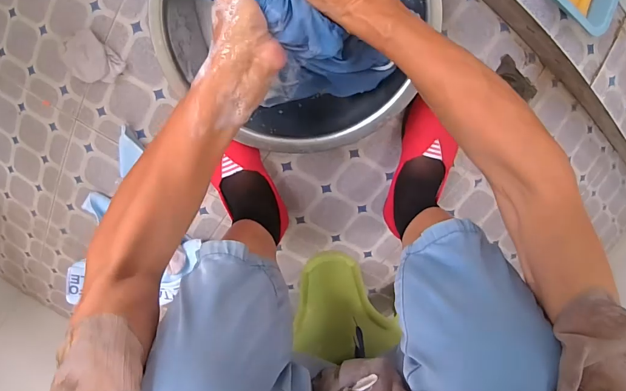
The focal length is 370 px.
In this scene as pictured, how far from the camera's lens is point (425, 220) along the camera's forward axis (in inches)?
17.89

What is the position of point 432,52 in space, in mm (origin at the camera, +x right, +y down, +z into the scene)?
(101, -113, 277)

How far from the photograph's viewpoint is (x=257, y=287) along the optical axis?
0.303 m

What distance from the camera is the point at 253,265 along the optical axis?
0.345 metres

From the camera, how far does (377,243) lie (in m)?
0.671

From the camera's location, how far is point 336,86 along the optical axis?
428 millimetres

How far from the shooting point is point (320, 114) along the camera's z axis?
1.567ft

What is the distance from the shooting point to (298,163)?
0.577 m

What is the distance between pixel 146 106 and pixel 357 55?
0.337 meters

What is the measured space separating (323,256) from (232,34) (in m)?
0.483

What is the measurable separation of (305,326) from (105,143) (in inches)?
17.71

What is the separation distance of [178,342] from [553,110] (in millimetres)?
651

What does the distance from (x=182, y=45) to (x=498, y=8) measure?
1.432 feet

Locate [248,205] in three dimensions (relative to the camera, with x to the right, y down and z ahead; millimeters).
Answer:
(-94, 15, 540)

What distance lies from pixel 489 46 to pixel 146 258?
21.14 inches

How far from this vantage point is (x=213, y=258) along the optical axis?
31.8cm

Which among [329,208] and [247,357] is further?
[329,208]

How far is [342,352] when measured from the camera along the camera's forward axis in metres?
0.542

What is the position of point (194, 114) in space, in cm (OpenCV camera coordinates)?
(-9.7, -6.7, 29.2)
